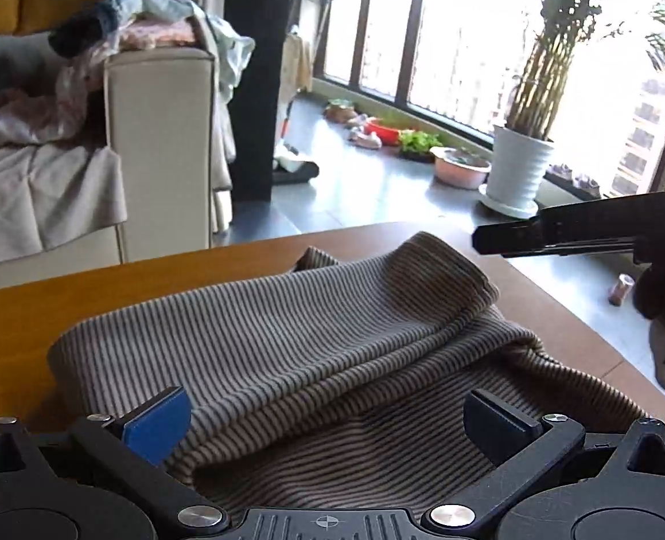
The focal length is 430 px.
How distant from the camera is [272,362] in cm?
19.7

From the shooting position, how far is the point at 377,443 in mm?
193

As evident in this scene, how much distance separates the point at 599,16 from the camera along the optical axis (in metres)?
1.400

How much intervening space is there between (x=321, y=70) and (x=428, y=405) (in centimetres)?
427.3

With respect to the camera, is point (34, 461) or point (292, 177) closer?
point (34, 461)

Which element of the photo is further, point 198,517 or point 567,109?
point 567,109

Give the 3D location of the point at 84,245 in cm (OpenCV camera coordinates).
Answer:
(-56.4, -6.2, 86.0)

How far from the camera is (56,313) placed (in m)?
0.272

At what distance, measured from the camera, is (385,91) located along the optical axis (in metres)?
3.231

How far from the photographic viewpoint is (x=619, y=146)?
1.639 metres

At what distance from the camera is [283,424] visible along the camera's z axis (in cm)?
17.9

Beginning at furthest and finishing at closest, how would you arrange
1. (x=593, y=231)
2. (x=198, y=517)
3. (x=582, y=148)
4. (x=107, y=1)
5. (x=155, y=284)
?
(x=582, y=148), (x=107, y=1), (x=155, y=284), (x=593, y=231), (x=198, y=517)

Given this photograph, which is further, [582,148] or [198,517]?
[582,148]

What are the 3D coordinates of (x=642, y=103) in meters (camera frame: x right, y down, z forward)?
(1.408, -0.773, 1.459)

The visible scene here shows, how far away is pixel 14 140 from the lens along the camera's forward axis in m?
0.767

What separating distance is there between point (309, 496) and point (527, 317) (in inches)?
10.35

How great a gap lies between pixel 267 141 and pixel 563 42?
1423 millimetres

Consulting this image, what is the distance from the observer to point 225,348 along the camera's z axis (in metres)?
0.197

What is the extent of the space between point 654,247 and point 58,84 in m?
1.039

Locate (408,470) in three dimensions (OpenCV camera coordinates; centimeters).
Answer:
(3.6, 9.5, 18.5)

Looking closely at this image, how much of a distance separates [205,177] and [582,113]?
6.034 feet

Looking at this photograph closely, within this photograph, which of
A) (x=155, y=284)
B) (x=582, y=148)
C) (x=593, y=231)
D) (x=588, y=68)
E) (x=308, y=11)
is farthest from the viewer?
(x=308, y=11)
